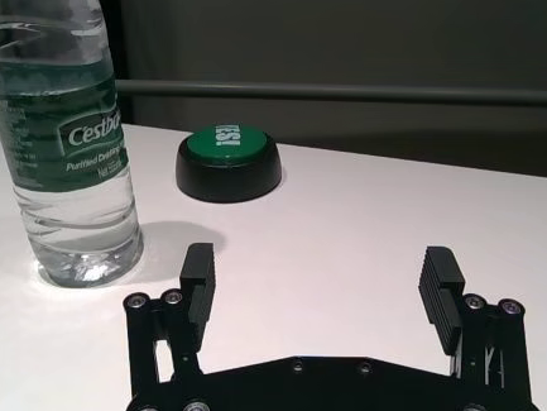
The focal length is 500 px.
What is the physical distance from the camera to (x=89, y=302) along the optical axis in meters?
0.283

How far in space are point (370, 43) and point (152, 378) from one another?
0.801m

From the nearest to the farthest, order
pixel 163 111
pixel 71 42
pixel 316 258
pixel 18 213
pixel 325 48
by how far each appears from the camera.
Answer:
pixel 71 42 → pixel 316 258 → pixel 18 213 → pixel 325 48 → pixel 163 111

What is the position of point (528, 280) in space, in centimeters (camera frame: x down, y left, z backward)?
(4.5, -15.3, -29.3)

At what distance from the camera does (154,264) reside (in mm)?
311

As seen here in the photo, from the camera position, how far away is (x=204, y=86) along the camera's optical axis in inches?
28.68

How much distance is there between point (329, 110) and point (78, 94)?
2.371 ft

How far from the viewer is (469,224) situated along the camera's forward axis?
34.4cm

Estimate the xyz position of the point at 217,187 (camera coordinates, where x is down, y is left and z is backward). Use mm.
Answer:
(-13, 41, -369)

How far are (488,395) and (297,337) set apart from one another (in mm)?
159

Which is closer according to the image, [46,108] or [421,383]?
[421,383]

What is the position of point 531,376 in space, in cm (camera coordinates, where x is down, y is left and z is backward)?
(8.1, -12.3, -23.4)

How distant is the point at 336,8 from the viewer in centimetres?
81.1

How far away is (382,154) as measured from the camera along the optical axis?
952 millimetres

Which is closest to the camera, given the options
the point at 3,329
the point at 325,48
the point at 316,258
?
the point at 3,329

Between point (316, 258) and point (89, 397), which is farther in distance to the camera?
point (316, 258)

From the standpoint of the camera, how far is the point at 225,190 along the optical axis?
1.213ft

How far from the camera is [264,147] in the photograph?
0.382 m

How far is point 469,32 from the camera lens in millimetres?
799

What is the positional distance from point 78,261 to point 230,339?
9.6cm

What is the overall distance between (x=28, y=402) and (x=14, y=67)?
150mm

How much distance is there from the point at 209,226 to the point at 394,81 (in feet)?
2.038
